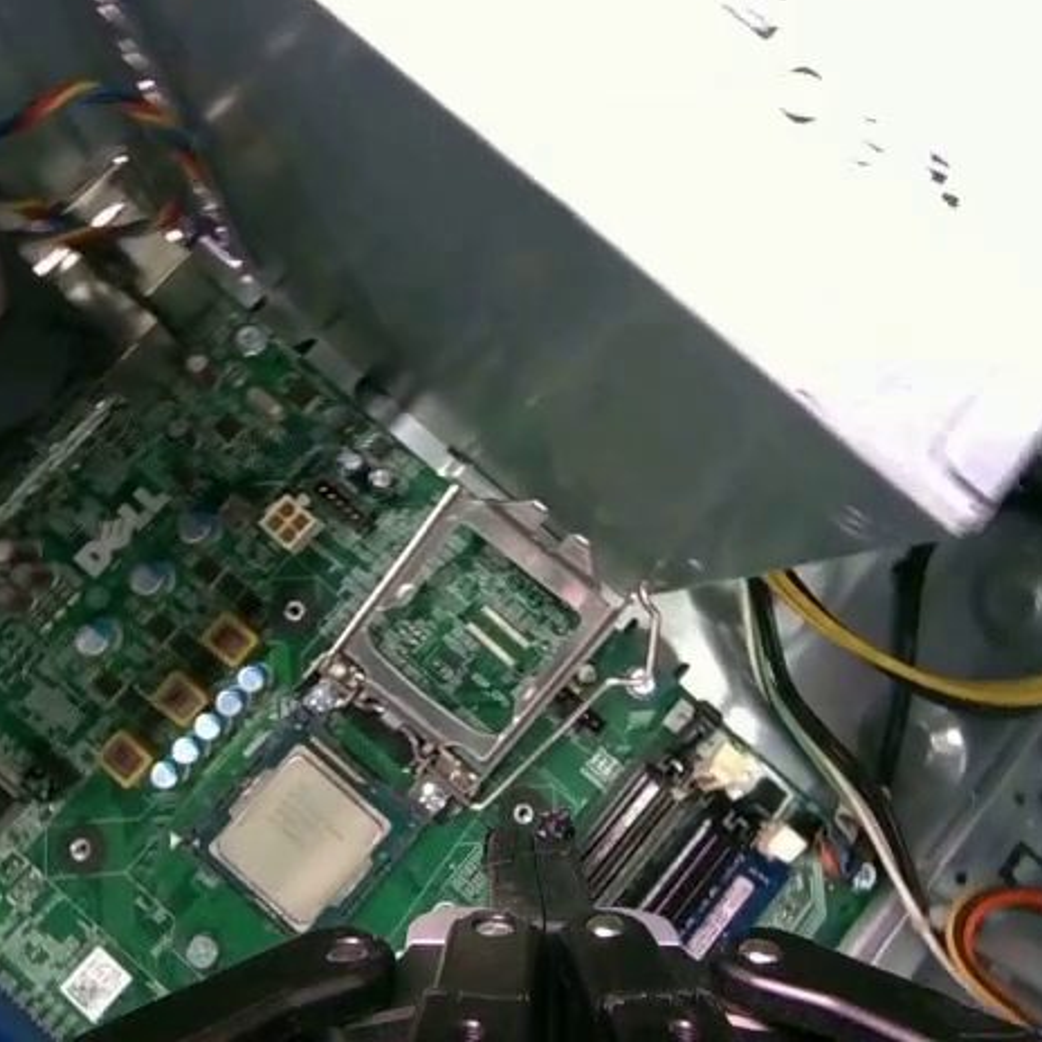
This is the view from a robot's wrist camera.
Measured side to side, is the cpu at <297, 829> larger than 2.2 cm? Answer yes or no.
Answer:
Yes.
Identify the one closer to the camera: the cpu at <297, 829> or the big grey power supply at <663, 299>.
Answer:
The nearer one is the big grey power supply.
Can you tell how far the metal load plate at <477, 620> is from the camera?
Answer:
Depth: 22.4 cm.
